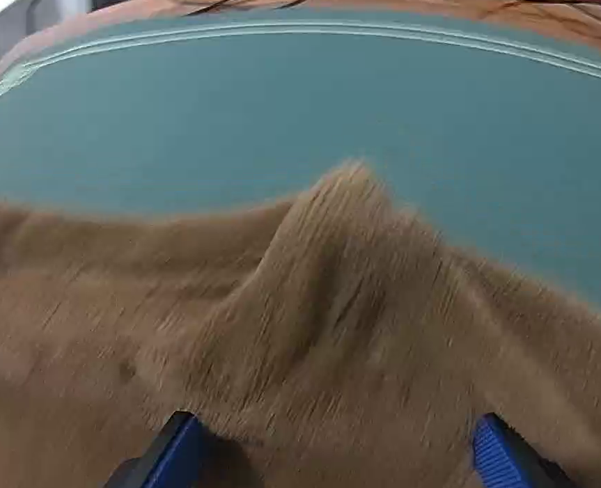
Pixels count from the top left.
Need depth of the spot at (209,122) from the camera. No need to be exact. 0.22 metres
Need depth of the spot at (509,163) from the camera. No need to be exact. 0.17 metres
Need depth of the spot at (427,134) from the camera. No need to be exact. 0.19 metres
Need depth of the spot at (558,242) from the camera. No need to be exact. 0.14 metres
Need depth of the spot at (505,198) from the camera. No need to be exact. 0.16 metres
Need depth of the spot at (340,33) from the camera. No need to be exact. 0.26 metres
